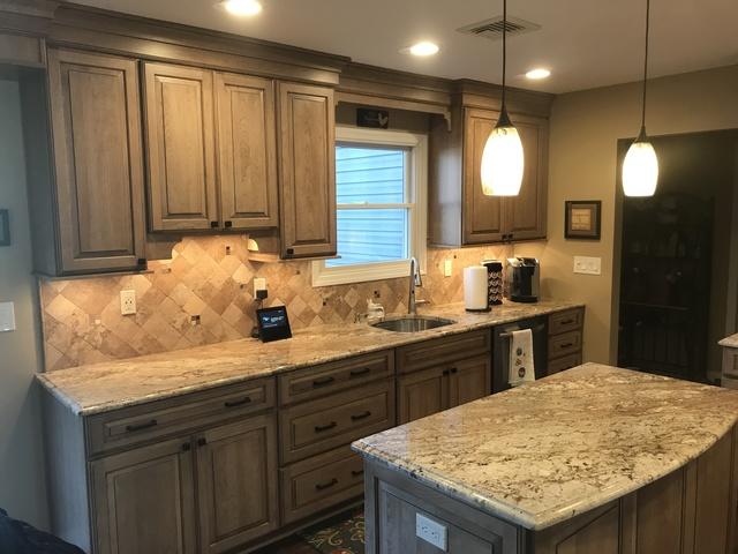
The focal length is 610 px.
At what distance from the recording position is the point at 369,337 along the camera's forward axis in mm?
3549

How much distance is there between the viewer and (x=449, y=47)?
3.29 meters

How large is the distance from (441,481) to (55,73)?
220cm

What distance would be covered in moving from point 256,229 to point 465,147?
1770 mm

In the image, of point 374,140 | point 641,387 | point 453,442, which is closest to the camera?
point 453,442

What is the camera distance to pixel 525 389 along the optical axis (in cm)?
260

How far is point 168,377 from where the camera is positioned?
8.87 feet

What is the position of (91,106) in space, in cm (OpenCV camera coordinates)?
(-119, -73, 261)

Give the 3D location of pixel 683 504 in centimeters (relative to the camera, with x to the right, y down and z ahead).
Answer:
(107, 78, 208)

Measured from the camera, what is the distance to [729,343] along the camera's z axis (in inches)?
133

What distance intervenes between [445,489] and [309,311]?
2.22m

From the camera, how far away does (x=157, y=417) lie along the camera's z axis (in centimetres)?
252

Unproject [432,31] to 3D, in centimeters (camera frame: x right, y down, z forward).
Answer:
(31, -120, 299)

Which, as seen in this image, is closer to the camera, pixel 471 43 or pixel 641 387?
pixel 641 387

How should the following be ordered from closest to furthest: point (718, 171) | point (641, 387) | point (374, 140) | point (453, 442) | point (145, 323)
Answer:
point (453, 442)
point (641, 387)
point (145, 323)
point (374, 140)
point (718, 171)

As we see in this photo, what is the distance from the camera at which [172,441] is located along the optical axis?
2.58 meters

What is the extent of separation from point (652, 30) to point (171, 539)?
328cm

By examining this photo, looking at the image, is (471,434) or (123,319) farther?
(123,319)

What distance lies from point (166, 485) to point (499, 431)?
1.43 meters

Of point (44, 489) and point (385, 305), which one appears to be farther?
point (385, 305)

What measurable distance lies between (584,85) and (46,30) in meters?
3.50

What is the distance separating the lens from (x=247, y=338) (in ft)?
11.5

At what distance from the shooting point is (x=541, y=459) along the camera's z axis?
185 centimetres
